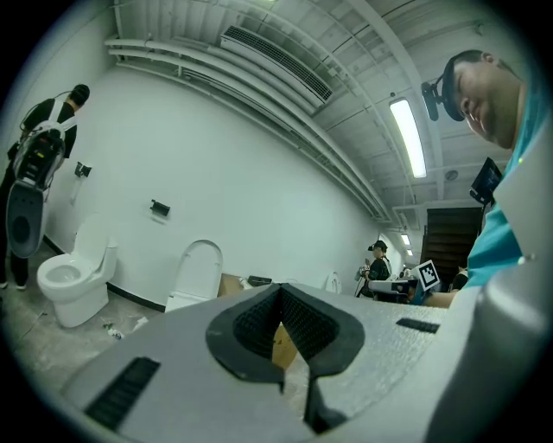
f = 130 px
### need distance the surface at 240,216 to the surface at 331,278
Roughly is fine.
6ft

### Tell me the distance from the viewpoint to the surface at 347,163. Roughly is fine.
6ft

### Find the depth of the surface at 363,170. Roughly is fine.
7ft

